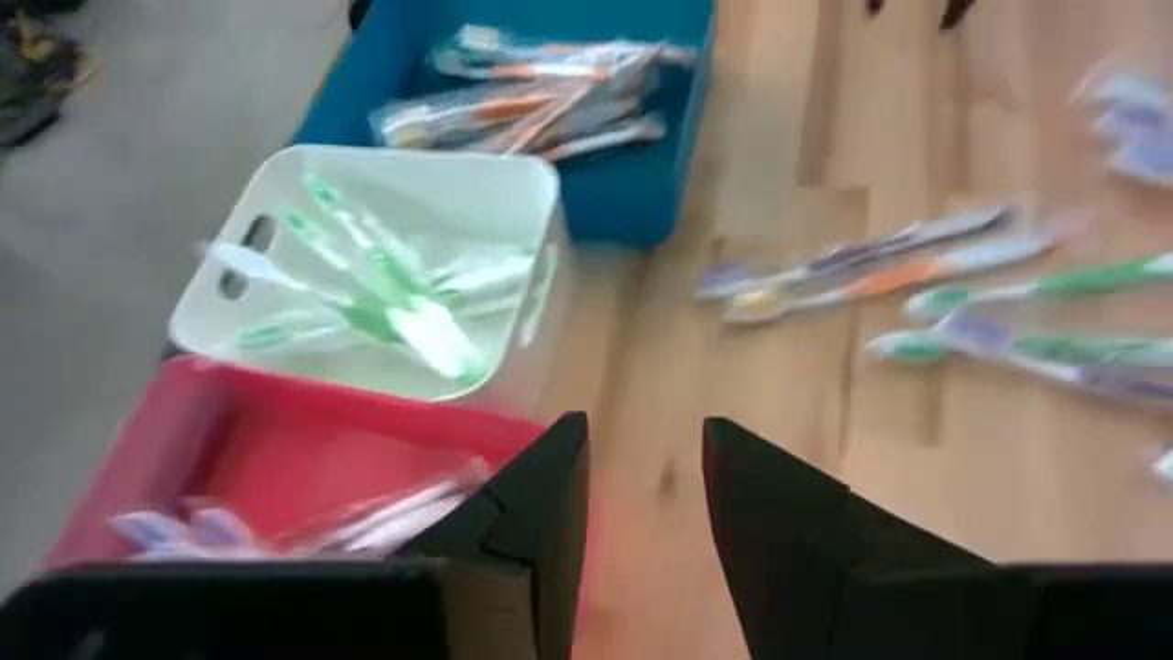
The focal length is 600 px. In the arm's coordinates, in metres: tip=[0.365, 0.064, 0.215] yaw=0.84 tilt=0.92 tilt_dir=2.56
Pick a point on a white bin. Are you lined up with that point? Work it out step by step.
White bin: pixel (486, 195)
Spot straight below the gripper: (697, 599)
Gap right in the picture ≈ -0.097 m
Gap up in the picture ≈ 0.206 m
Picture right, in the arm's axes = (cos(yaw), sin(yaw)) = (cos(0.84), sin(0.84)) = (0.667, 0.745)
Picture up, in the arm's axes = (-sin(yaw), cos(yaw)) = (-0.745, 0.667)
Move = gap right × picture right + gap up × picture up = -0.097 × (0.667, 0.745) + 0.206 × (-0.745, 0.667) = (-0.218, 0.065) m
Target = tip + move = (0.365, 0.064) + (-0.218, 0.065) = (0.147, 0.129) m
Distance to move = √((-0.218)² + 0.065²) = 0.227 m
Lined up (within 0.02 m)? 0.227 ≥ 0.02, so no
